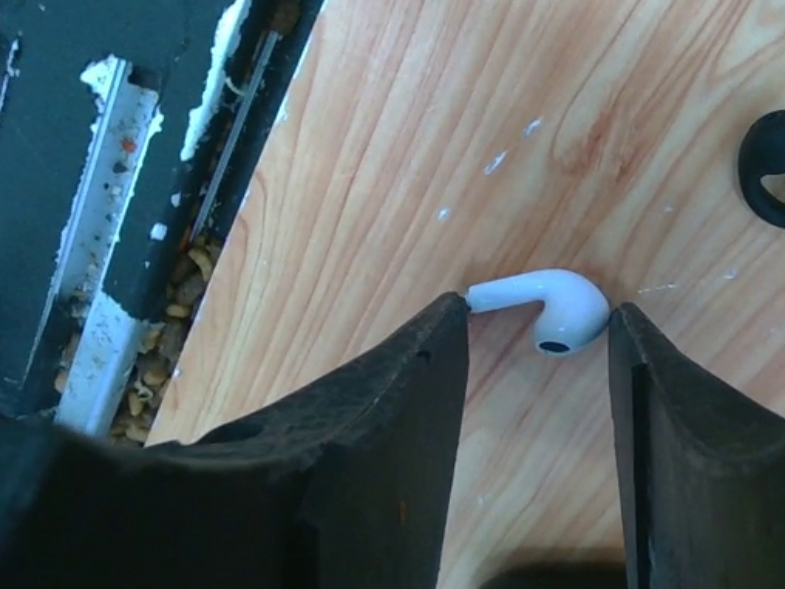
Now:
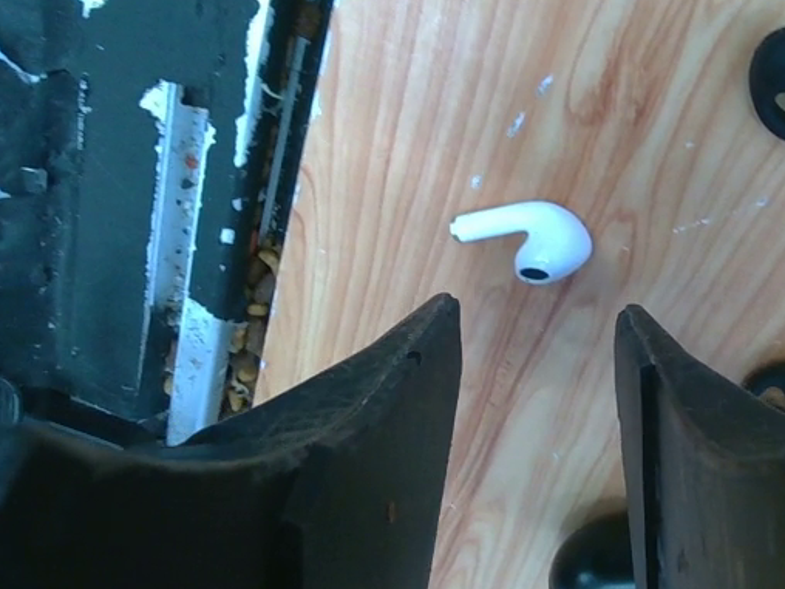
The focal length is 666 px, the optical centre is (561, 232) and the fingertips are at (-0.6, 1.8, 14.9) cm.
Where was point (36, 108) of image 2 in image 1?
out of view
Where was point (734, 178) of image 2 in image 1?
[707, 248]
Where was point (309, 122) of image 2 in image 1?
[273, 126]
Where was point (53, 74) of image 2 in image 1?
out of view
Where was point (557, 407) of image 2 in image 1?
[491, 451]
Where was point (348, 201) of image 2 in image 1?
[301, 215]
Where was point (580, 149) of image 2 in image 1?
[557, 197]
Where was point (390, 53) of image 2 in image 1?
[373, 68]
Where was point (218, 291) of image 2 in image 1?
[138, 288]
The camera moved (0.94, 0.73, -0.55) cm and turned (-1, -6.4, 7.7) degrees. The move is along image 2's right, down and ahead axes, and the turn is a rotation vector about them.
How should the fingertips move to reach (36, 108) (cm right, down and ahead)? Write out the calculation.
In image 1: out of view, so can't triangulate
Estimated depth ≈ 15.3 cm
Right of the camera ≈ -12.3 cm
Down from the camera ≈ -2.9 cm
Offset = (right, down, depth) − fingertips = (-12.3, -2.9, 15.3) − (-0.6, 1.8, 14.9) = (-11.7, -4.7, 0.4) cm
If I closed now, would that point be between the fingertips? no
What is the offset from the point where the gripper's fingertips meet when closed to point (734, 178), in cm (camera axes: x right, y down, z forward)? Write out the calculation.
In image 1: (707, 248)
Lens distortion: small
Corrected for the turn = (707, 248) rotated by (1, 6.4, -7.7) degrees = (787, 211)
Parallax in x = 787 − 734 = 53 px
Pixels from centre = 787 − 561 = 226 px
Depth = (focal length × move right − pixels from centre × move ahead) / parallax = (666 × 0.94 − 226 × (-0.55)) / 53 = (626.04 − (-124.3)) / 53 = 750.34 / 53 = 14.2 cm
Right of the camera = (x − centre x) × depth / focal length = (734 − 561) × 14.2 / 666 = 3.7 cm
Down from the camera = (y − centre y) × depth / focal length = (178 − 232) × 14.2 / 666 = -1.2 cm
Offset = (right, down, depth) − fingertips = (3.7, -1.2, 14.2) − (-0.6, 1.8, 14.9) = (4.3, -3.0, -0.7) cm
If I closed now, would that point be between the fingertips? no
